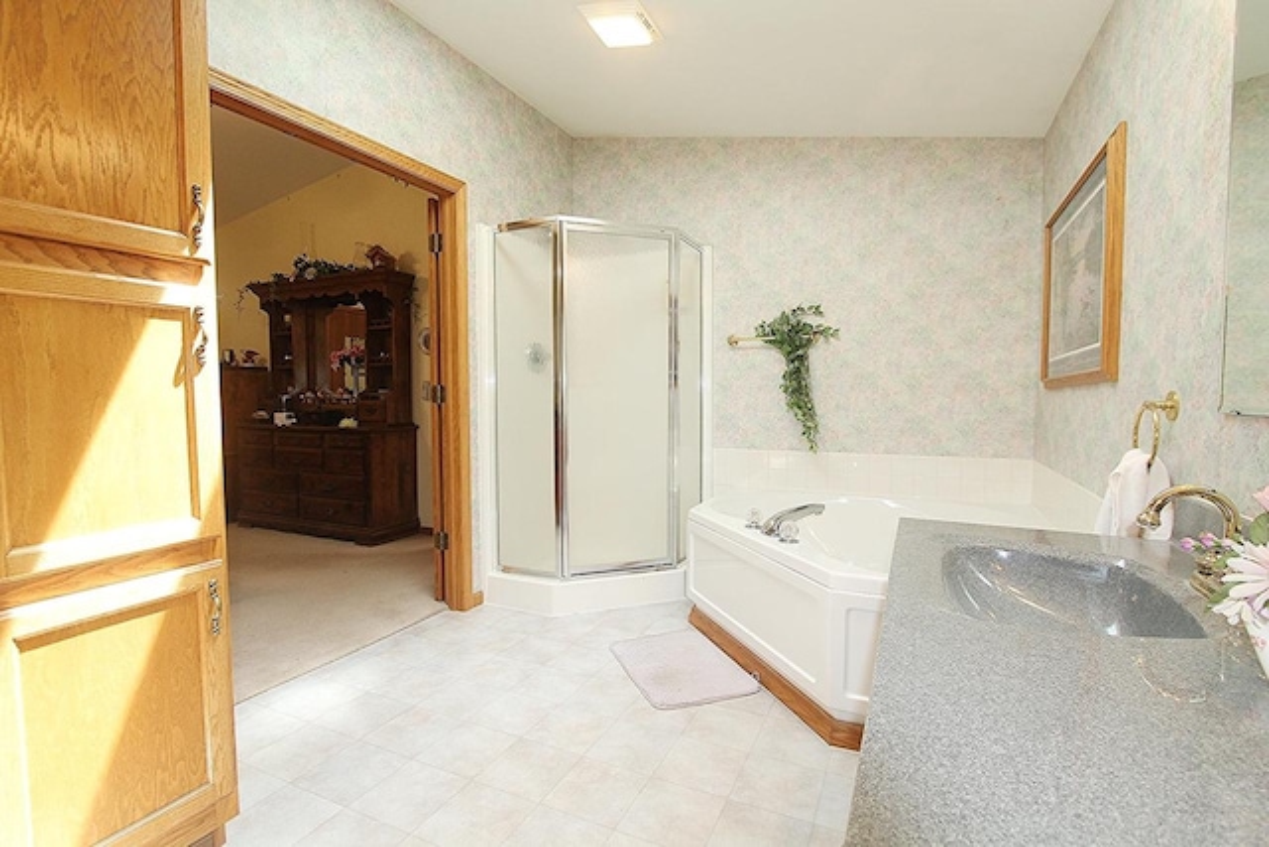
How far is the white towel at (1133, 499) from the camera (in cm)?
164.0
